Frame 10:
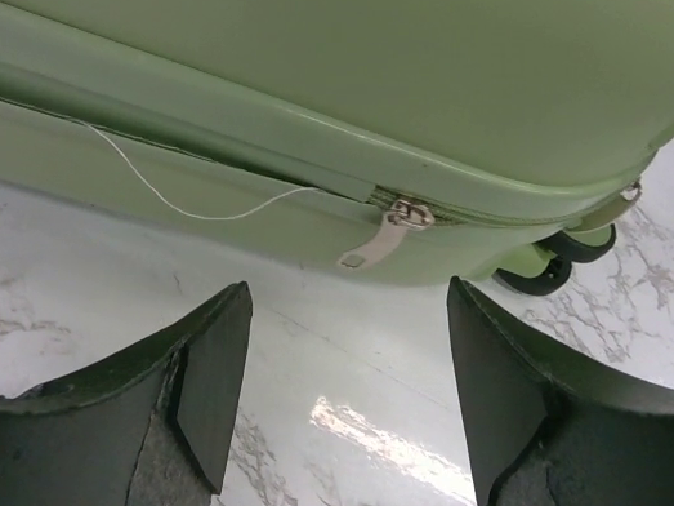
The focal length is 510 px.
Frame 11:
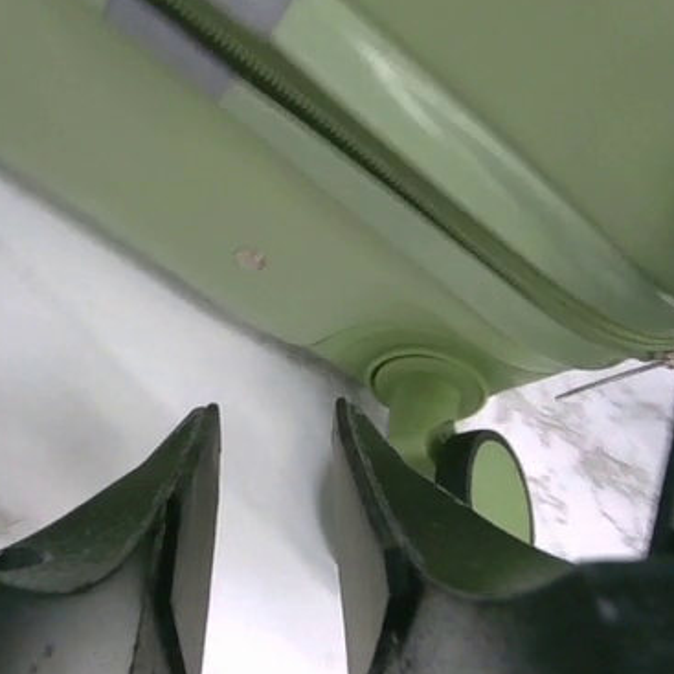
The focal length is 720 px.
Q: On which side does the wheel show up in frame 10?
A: right
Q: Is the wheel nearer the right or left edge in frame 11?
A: right
